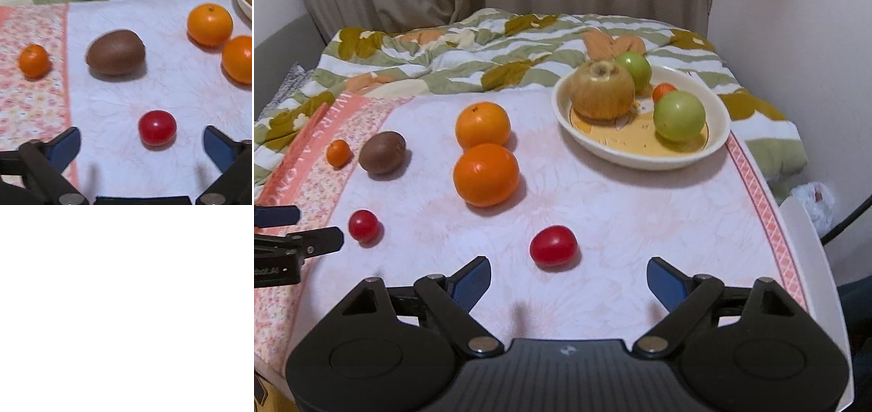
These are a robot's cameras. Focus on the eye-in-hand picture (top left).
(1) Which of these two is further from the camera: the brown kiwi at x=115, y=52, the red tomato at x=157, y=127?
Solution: the brown kiwi
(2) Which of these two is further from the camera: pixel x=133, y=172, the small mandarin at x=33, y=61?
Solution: the small mandarin at x=33, y=61
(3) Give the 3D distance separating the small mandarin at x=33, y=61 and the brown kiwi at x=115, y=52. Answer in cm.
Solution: 9.1 cm
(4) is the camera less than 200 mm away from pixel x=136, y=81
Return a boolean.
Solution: false
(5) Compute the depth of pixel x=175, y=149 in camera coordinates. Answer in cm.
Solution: 21.0 cm
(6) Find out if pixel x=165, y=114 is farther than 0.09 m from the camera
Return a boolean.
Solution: true
